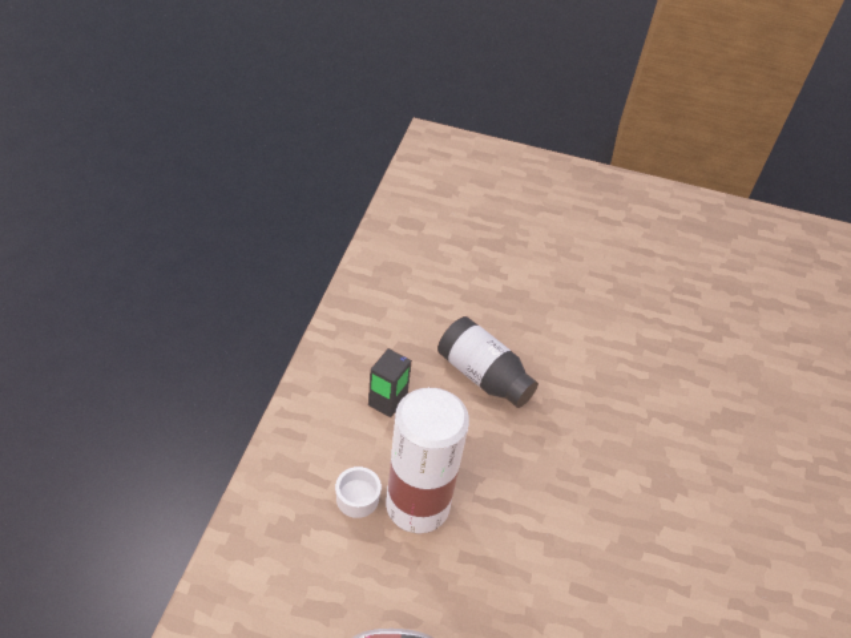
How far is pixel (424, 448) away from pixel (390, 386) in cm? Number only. 14.3
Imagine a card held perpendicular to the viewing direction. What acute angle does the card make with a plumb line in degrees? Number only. 48
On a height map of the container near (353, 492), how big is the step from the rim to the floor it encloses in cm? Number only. 1.5
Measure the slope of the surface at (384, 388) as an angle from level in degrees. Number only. 90
